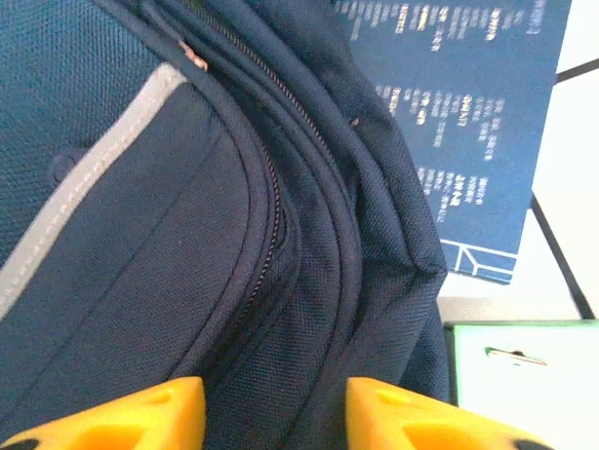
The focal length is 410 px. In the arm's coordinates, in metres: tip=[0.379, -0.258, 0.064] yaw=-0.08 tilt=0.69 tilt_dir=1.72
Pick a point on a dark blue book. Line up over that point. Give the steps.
Dark blue book: at (455, 103)
Where the gripper would land: (283, 389)
Gap right in the image ≈ 0.058 m
Gap up in the image ≈ 0.094 m
Image right, in the arm's axes = (cos(yaw), sin(yaw)) = (cos(-0.08), sin(-0.08)) = (0.997, -0.080)
Image up, in the arm's axes = (-sin(yaw), cos(yaw)) = (0.080, 0.997)
Move = gap right · image right + gap up · image up = 0.058 · (0.997, -0.080) + 0.094 · (0.080, 0.997) = (0.065, 0.089) m
Target = tip + move = (0.379, -0.258) + (0.065, 0.089) = (0.444, -0.169) m
Distance to move = √(0.065² + 0.089²) = 0.110 m
Lined up before the move (within 0.02 m)? 0.110 ≥ 0.02, so no
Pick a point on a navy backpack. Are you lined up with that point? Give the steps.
Navy backpack: at (149, 236)
Where the gripper would land: (283, 389)
Gap right in the image ≈ -0.034 m
Gap up in the image ≈ 0.040 m
Image right, in the arm's axes = (cos(yaw), sin(yaw)) = (cos(-0.08), sin(-0.08)) = (0.997, -0.080)
Image up, in the arm's axes = (-sin(yaw), cos(yaw)) = (0.080, 0.997)
Move = gap right · image right + gap up · image up = -0.034 · (0.997, -0.080) + 0.040 · (0.080, 0.997) = (-0.031, 0.043) m
Target = tip + move = (0.379, -0.258) + (-0.031, 0.043) = (0.348, -0.215) m
Distance to move = √((-0.031)² + 0.043²) = 0.053 m
Lined up (within 0.02 m)? 0.053 ≥ 0.02, so no
